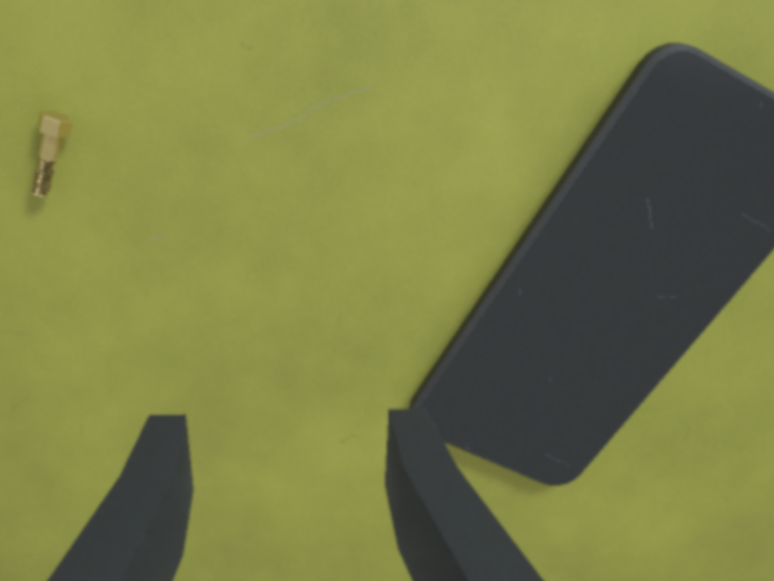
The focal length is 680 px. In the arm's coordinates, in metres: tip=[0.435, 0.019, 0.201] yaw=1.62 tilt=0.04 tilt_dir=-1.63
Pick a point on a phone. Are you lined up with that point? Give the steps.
Phone: pixel (625, 263)
Where the gripper would land: (296, 231)
Gap right in the image: about 0.113 m
Gap up in the image: about -0.010 m
Image right, in the arm's axes = (cos(yaw), sin(yaw)) = (cos(1.62), sin(1.62)) = (-0.049, 0.999)
Image up, in the arm's axes = (-sin(yaw), cos(yaw)) = (-0.999, -0.049)
Move = gap right * image right + gap up * image up = 0.113 * (-0.049, 0.999) + (-0.010) * (-0.999, -0.049) = (0.004, 0.113) m
Target = tip + move = (0.435, 0.019) + (0.004, 0.113) = (0.439, 0.132) m
Length of the move = sqrt(0.004^2 + 0.113^2) = 0.113 m
Lined up (within 0.02 m)? 0.113 >= 0.02, so no
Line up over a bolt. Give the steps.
Bolt: pixel (49, 148)
Where the gripper would land: (296, 231)
Gap right in the image: about -0.080 m
Gap up in the image: about 0.032 m
Image right, in the arm's axes = (cos(yaw), sin(yaw)) = (cos(1.62), sin(1.62)) = (-0.049, 0.999)
Image up, in the arm's axes = (-sin(yaw), cos(yaw)) = (-0.999, -0.049)
Move = gap right * image right + gap up * image up = -0.080 * (-0.049, 0.999) + 0.032 * (-0.999, -0.049) = (-0.028, -0.081) m
Target = tip + move = (0.435, 0.019) + (-0.028, -0.081) = (0.407, -0.062) m
Length of the move = sqrt((-0.028)^2 + (-0.081)^2) = 0.086 m
Lined up before moving (within 0.02 m)? 0.086 >= 0.02, so no
